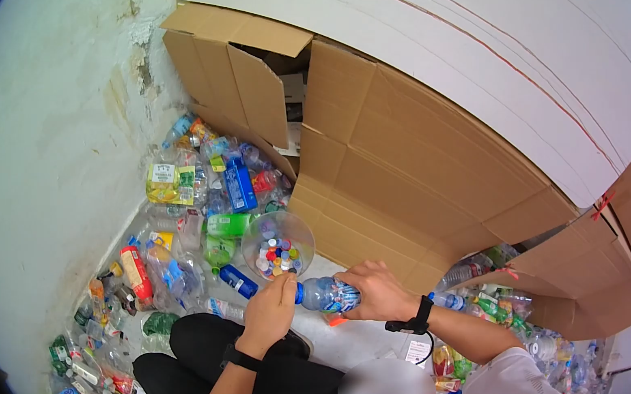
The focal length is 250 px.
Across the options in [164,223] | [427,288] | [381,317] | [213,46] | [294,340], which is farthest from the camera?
[427,288]

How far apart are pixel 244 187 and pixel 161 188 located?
1.020ft

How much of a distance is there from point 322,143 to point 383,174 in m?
0.19

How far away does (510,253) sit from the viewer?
3.124 feet

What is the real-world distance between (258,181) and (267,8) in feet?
3.07

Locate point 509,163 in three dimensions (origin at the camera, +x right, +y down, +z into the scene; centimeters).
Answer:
(37.4, -6.1, 37.0)

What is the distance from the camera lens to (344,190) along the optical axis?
0.83m

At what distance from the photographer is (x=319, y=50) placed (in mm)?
411

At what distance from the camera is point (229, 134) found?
85.0 centimetres

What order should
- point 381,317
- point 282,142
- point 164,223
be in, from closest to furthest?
point 381,317
point 282,142
point 164,223

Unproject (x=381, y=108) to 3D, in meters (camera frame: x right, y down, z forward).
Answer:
(0.133, -0.180, 0.469)

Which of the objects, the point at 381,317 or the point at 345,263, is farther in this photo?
the point at 345,263

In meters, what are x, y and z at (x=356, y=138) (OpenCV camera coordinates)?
(0.097, -0.140, 0.582)

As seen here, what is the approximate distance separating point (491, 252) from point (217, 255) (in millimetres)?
1179

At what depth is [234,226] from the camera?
2.528 feet

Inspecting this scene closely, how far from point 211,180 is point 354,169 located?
0.49 meters

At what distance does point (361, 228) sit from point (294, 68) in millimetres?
597

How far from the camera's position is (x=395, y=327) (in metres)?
0.39

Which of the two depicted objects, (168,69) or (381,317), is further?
(168,69)

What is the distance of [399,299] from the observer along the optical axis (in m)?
0.37

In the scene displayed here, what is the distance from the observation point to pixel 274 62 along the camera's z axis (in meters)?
0.68

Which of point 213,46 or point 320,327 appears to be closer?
point 213,46

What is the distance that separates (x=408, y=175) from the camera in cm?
61.9
